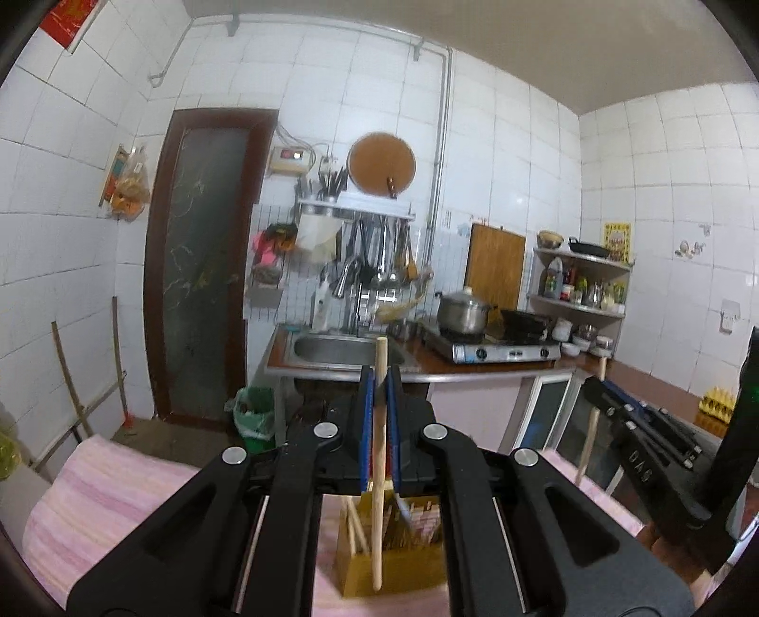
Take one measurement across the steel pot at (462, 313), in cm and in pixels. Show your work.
Real span: about 24.9 cm
Edge pixels: (437, 313), (490, 309)
Apparent span = sqrt((490 - 437)^2 + (313 - 309)^2) = 53 px
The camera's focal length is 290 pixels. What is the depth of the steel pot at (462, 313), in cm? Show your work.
Depth = focal length * real span / apparent span = 290 * 24.9 / 53 = 136.2 cm
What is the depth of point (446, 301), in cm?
131.2
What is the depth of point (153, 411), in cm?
134.7
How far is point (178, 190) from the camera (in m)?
1.210
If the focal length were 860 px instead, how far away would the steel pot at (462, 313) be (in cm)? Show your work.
Depth = focal length * real span / apparent span = 860 * 24.9 / 53 = 404.0 cm
